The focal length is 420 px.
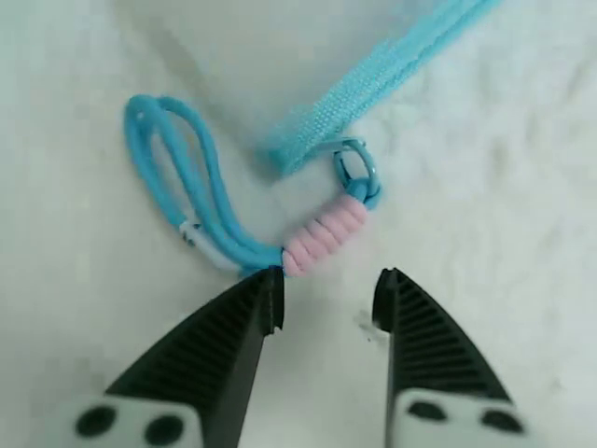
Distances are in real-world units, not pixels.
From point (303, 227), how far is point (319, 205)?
1.0cm

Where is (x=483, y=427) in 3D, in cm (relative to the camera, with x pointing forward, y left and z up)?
(7.1, -3.0, -3.4)

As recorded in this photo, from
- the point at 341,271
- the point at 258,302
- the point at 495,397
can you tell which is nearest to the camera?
the point at 495,397

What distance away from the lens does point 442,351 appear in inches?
3.69

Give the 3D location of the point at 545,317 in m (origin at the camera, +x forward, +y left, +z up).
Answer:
(0.148, -0.084, -0.033)

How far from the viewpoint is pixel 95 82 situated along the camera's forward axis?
0.174 metres

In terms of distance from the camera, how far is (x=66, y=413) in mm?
74

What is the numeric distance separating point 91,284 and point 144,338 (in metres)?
0.033

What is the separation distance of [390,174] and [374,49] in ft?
0.143

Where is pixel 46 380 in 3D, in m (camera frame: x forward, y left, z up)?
(0.200, 0.124, -0.074)

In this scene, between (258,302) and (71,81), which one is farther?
(71,81)

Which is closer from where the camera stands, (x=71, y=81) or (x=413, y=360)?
(x=413, y=360)

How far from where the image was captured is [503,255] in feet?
0.486

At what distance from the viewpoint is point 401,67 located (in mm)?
143

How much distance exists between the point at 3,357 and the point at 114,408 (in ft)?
0.569

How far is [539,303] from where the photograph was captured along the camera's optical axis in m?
0.148

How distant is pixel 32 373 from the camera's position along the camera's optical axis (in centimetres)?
20.1

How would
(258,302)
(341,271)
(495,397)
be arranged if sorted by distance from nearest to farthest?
(495,397) < (258,302) < (341,271)

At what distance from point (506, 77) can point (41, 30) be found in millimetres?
184

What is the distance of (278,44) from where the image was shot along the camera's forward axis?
0.155m

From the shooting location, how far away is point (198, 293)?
0.176 m
